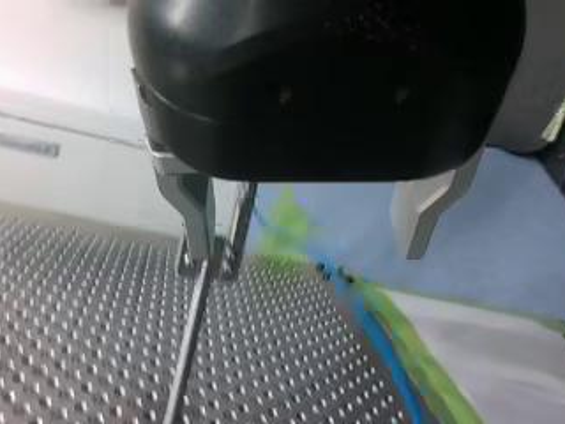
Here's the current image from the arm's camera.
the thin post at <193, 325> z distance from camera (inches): 11
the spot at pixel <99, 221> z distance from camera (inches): 25
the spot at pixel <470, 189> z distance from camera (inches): 42
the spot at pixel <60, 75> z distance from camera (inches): 47
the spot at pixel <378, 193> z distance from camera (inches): 41
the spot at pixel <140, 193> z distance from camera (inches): 43
